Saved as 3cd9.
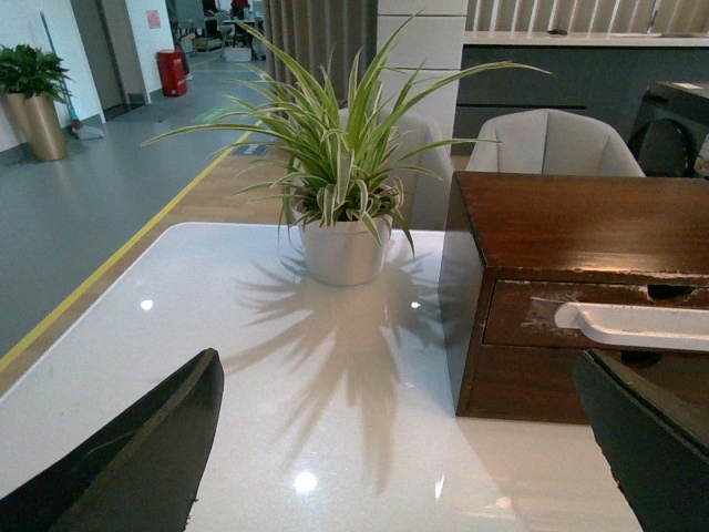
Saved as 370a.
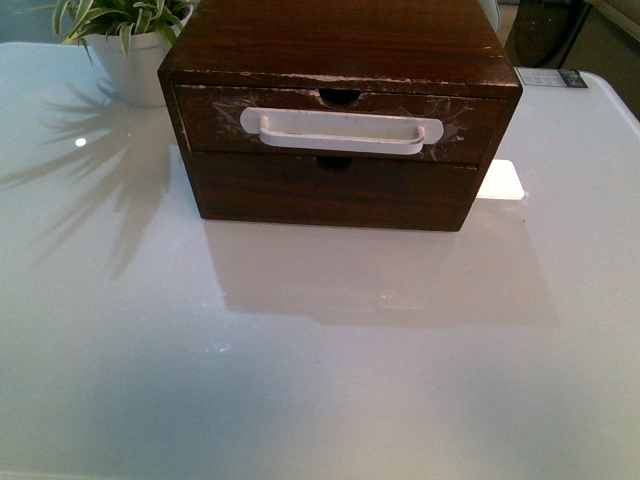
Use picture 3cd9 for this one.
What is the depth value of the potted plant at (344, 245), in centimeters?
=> The z-distance from the camera to the potted plant at (344, 245) is 68.2 cm.
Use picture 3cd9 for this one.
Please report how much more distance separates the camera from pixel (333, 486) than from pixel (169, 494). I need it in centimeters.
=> Pixel (333, 486) is more remote from the camera than pixel (169, 494) by 36.0 cm.
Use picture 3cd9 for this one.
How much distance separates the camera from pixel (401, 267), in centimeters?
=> Pixel (401, 267) appears at a camera distance of 80.2 cm.
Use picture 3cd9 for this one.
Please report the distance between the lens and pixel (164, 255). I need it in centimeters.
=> The camera sees pixel (164, 255) at a depth of 83.2 cm.
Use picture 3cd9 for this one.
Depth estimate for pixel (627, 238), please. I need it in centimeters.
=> From the lens, pixel (627, 238) is about 44.6 cm away.
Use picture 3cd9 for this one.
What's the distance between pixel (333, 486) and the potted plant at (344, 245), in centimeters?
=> Between pixel (333, 486) and the potted plant at (344, 245), the distance is 35.3 cm.
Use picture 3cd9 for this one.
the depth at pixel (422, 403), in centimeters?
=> From where the picture was taken, pixel (422, 403) is about 53.1 cm away.
